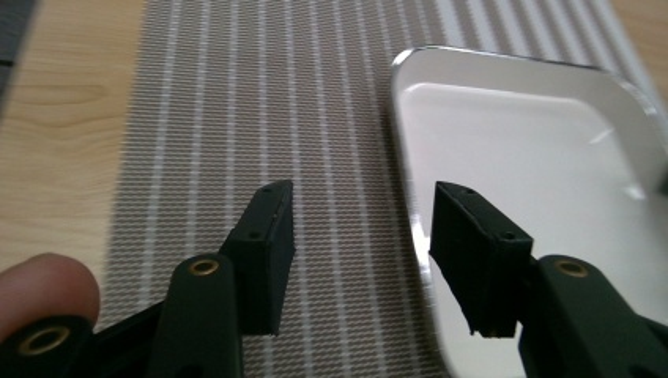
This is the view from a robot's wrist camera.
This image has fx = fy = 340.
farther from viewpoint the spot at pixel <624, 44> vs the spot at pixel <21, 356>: The spot at pixel <624, 44>
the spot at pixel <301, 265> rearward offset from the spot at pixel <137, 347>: 6.2 cm
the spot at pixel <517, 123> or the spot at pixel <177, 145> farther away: The spot at pixel <517, 123>
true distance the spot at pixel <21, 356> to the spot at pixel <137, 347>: 1.8 cm
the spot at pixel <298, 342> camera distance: 11.5 cm
